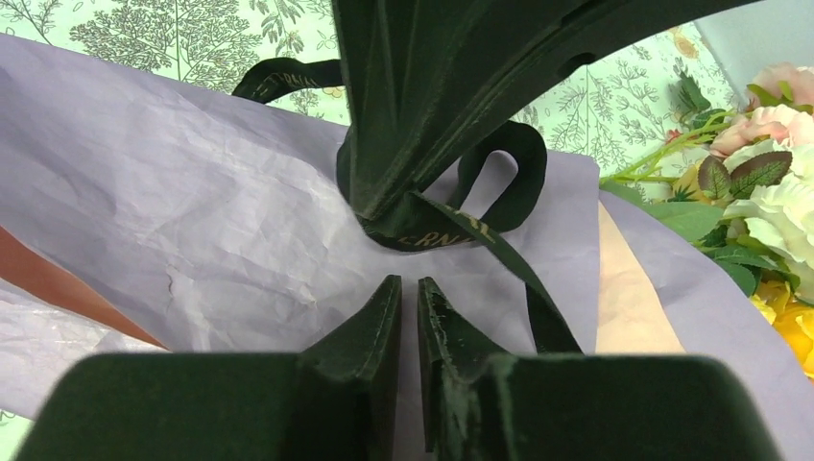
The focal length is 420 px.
Left or right: where is the lilac paper @ (725, 331) relative to the jaws?
Right.
What's the camera's distance to the lilac paper @ (725, 331)?
18.1 cm.
